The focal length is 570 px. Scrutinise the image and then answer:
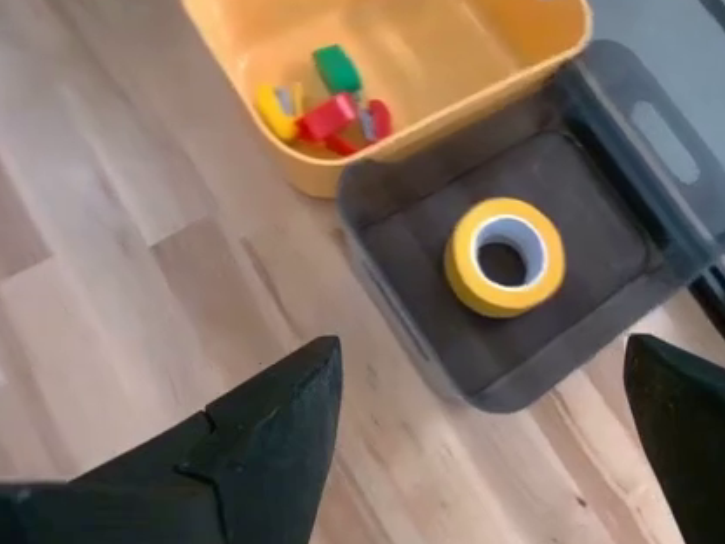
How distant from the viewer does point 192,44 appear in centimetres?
37.2

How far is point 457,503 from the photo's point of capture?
30.7 cm

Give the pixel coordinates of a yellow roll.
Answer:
(506,258)

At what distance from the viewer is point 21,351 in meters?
0.315

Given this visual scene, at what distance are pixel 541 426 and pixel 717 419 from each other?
0.265m

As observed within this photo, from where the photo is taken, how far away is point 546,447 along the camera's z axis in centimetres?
31.8

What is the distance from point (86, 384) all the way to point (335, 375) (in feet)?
0.832

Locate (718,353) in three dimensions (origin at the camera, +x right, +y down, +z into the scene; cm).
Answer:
(23.1, 5.3, 33.8)

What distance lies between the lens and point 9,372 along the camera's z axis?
0.312m

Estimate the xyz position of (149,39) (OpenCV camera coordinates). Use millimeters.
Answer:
(-133, -147, 371)

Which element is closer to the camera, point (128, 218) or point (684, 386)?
point (684, 386)

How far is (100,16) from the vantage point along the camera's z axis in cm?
37.2

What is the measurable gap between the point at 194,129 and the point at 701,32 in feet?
5.638

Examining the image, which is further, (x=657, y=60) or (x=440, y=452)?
(x=657, y=60)

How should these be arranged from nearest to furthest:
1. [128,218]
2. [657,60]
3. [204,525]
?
[204,525], [128,218], [657,60]

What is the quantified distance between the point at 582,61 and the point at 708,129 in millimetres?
1395

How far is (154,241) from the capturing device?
1.102ft

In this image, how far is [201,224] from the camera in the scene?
340 millimetres
